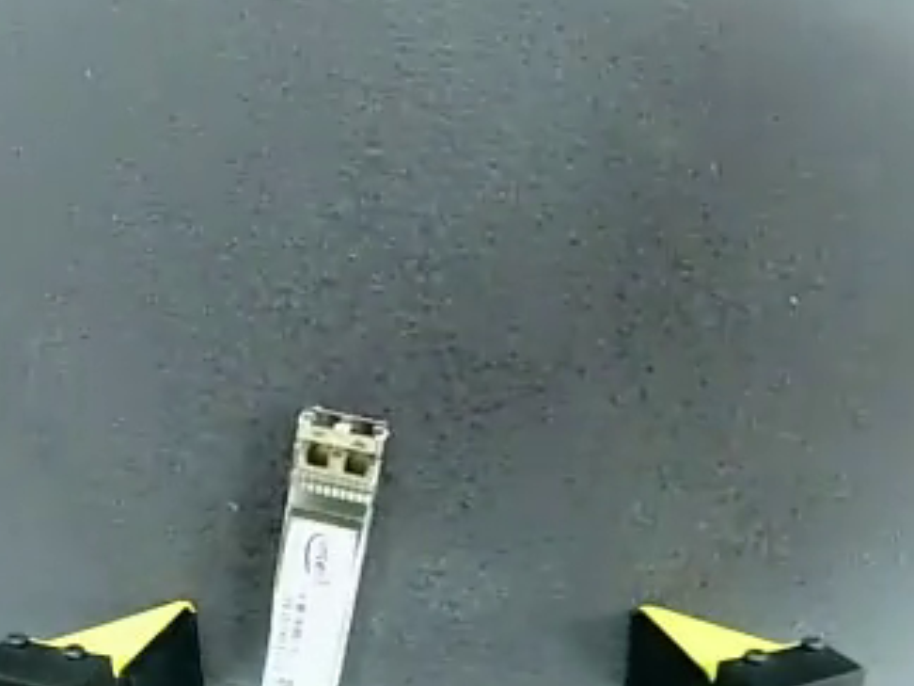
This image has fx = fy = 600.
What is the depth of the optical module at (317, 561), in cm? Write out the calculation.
Physical size ≈ 1.3 cm
Opposite edges: (280, 555), (361, 570)
Size in the image = sqrt((361 - 280)^2 + (570 - 555)^2) = 82 px
Distance from the camera = focal length * physical size / size in the image = 600 * 1.3 / 82 = 9.5 cm
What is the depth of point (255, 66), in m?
0.096
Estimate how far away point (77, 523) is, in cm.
10.1
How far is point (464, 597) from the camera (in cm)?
10.1
